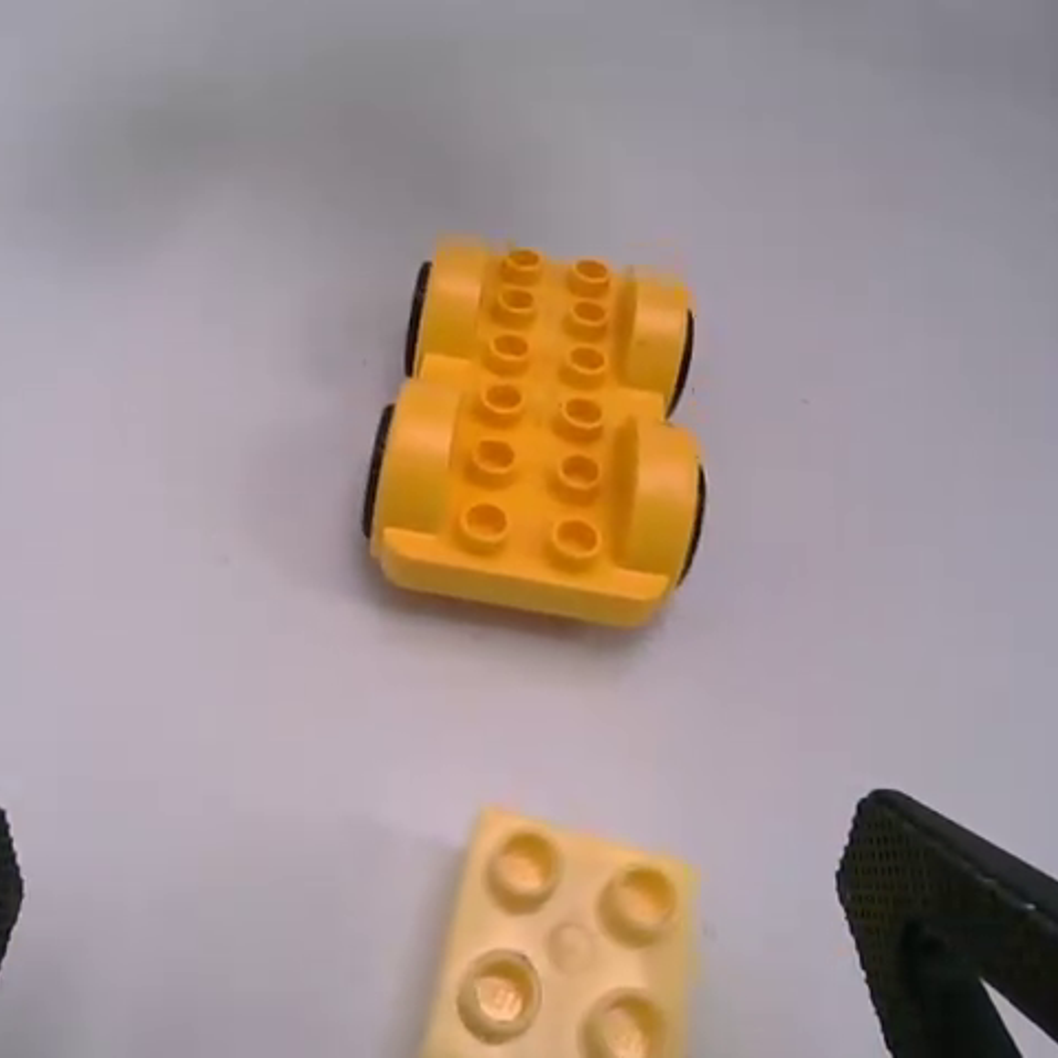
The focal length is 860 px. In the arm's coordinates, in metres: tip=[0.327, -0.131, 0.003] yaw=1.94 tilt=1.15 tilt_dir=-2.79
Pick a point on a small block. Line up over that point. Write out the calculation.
Small block: at (565, 946)
Spot straight below the gripper: (422, 955)
Error right in the image ≈ 0.018 m
Error up in the image ≈ -0.003 m
Image right, in the arm's axes = (cos(yaw), sin(yaw)) = (cos(1.94), sin(1.94)) = (-0.361, 0.933)
Image up, in the arm's axes = (-sin(yaw), cos(yaw)) = (-0.933, -0.361)
Move = error right * image right + error up * image up = 0.018 * (-0.361, 0.933) + (-0.003) * (-0.933, -0.361) = (-0.004, 0.018) m
New position = tip + move = (0.327, -0.131) + (-0.004, 0.018) = (0.323, -0.113) m
Length of the move = sqrt((-0.004)^2 + 0.018^2) = 0.018 m
Lined up before moving (within 0.02 m)? 0.018 < 0.02, so yes
